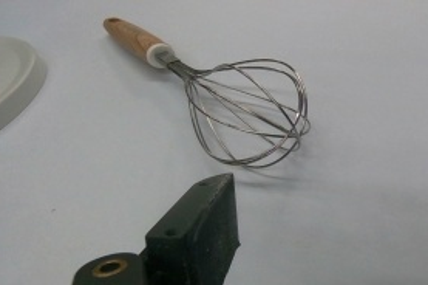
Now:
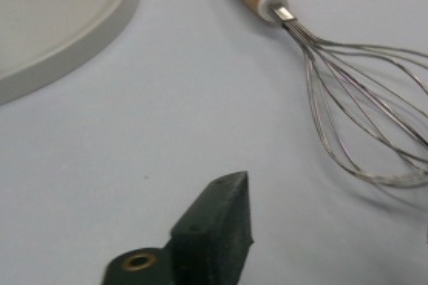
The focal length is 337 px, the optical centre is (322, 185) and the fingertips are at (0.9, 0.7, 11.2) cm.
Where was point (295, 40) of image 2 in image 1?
[180, 77]
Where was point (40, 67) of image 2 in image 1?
out of view
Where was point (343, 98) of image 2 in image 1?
[220, 111]
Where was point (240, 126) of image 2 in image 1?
[137, 153]
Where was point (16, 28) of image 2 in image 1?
out of view
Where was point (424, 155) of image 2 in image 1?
[277, 132]
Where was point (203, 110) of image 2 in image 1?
[105, 148]
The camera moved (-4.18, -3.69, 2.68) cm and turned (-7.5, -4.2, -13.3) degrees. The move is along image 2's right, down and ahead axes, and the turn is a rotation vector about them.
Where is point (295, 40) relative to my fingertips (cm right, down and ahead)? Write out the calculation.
Same point in image 1: (180, 77)
Lens distortion: small
With the camera's turn undone = (180, 77) rotated by (7.5, 4.2, 13.3) degrees = (235, 1)
Disparity in x = 235 − 295 = -60 px
Pixels from centre = 235 − 322 = -87 px
Depth = (focal length × move right − pixels from centre × move ahead) ÷ disparity = (337 × (-4.18) − (-87) × 2.68) ÷ (-60) = (-1408.66 − (-233.16)) ÷ (-60) = -1175.5 ÷ (-60) = 19.6 cm
Right of the camera = (x − centre x) × depth ÷ focal length = (295 − 322) × 19.6 ÷ 337 = -1.6 cm
Down from the camera = (y − centre y) × depth ÷ focal length = (40 − 185) × 19.6 ÷ 337 = -8.4 cm
From the fingertips = (right, down, depth) − fingertips = (-1.6, -8.4, 19.6) − (0.9, 0.7, 11.2) = (-2.5, -9.1, 8.4) cm
Would the fingertips close on that exact spot? no
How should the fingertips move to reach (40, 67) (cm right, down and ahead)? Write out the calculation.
Same point in image 1: out of view, so can't triangulate
Depth ≈ 18.5 cm
Right of the camera = (x − centre x) × depth ÷ focal length = (40 − 322) × 18.5 ÷ 337 = -15.5 cm
Down from the camera = (y − centre y) × depth ÷ focal length = (67 − 185) × 18.5 ÷ 337 = -6.5 cm
From the fingertips = (right, down, depth) − fingertips = (-15.5, -6.5, 18.5) − (0.9, 0.7, 11.2) = (-16.4, -7.2, 7.3) cm
Would the fingertips close on that exact spot? no
